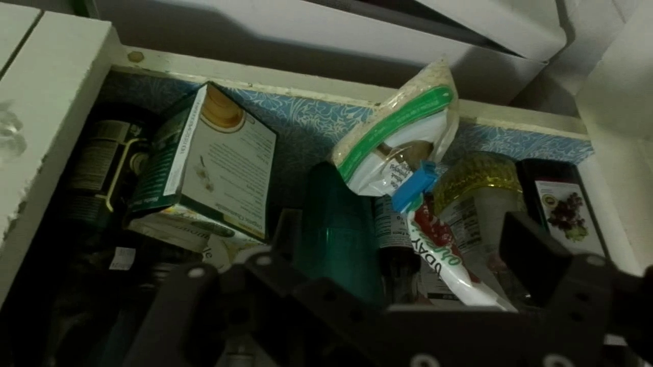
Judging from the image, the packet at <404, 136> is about 4.4 inches long.
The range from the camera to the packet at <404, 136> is 11.1 inches.
